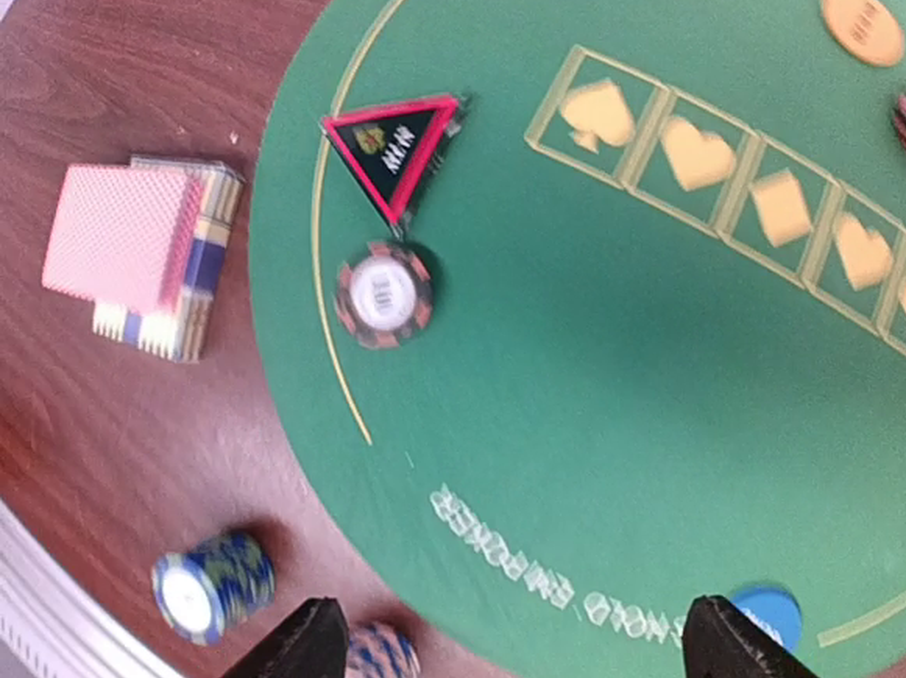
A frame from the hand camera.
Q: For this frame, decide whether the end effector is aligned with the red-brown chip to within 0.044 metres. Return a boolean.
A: false
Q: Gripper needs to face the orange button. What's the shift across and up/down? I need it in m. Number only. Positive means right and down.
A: (0.186, -0.166)
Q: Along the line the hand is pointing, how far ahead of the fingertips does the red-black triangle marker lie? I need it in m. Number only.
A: 0.163
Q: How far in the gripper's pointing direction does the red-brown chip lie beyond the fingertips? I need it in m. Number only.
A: 0.135
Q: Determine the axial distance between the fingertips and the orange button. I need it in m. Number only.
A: 0.190
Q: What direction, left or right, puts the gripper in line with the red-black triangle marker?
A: left
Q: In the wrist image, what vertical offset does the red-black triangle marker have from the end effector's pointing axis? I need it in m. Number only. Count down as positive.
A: -0.085
